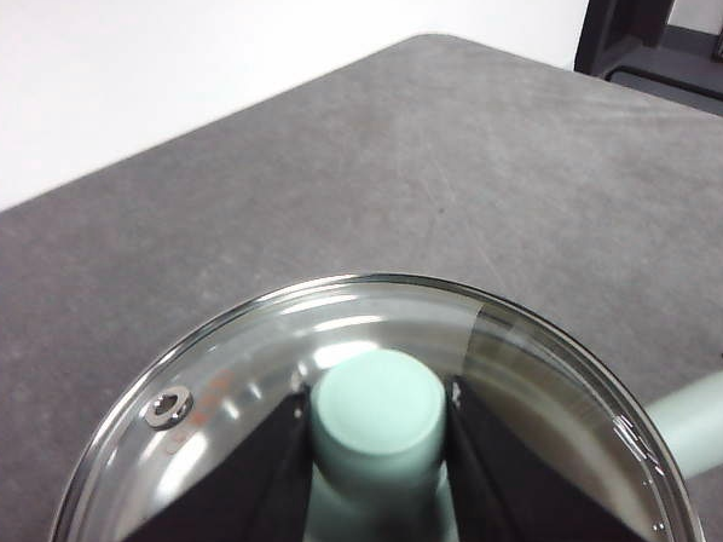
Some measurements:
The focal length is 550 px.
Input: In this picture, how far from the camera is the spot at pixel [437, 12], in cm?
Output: 82.9
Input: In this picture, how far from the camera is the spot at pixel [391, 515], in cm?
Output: 10.8
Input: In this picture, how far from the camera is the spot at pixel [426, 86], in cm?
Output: 68.6
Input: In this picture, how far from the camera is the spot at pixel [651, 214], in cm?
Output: 49.5
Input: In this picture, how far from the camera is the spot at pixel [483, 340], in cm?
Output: 17.7
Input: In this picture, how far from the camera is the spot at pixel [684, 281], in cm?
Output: 43.1
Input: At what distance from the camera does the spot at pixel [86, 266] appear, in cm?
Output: 44.0
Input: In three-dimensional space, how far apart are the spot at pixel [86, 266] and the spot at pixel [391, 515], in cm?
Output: 40.2
